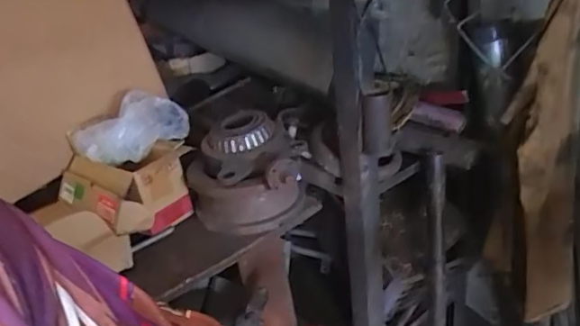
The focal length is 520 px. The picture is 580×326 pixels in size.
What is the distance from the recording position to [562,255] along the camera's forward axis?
3.384 feet

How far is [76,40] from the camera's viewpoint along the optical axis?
1.123 m

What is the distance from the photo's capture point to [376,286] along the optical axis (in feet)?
3.882

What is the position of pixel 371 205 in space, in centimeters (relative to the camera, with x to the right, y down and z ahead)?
(16.3, 8.6, 105.0)

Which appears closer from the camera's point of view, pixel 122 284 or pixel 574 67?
pixel 122 284

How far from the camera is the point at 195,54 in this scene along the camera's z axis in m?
1.599

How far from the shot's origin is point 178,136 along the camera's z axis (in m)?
1.068

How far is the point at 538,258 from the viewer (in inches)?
40.95

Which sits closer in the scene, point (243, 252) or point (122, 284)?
point (122, 284)

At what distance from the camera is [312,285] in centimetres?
144.2

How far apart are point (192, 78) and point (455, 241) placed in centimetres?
84.3

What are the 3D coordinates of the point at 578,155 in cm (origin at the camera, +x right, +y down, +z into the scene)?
(50.2, -1.3, 91.3)

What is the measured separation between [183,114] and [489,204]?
66.4cm

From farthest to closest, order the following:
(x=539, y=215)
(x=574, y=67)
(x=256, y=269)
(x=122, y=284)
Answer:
(x=256, y=269), (x=539, y=215), (x=574, y=67), (x=122, y=284)

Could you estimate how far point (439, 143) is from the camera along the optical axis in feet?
3.571

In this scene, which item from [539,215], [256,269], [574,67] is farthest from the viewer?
[256,269]

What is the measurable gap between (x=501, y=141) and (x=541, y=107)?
4.47 inches

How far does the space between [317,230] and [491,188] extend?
46.0 centimetres

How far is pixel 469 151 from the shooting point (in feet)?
3.425

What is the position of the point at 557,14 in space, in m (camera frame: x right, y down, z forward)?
(0.427, -0.236, 0.837)

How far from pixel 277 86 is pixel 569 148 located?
0.674 m

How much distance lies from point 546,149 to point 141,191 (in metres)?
0.705
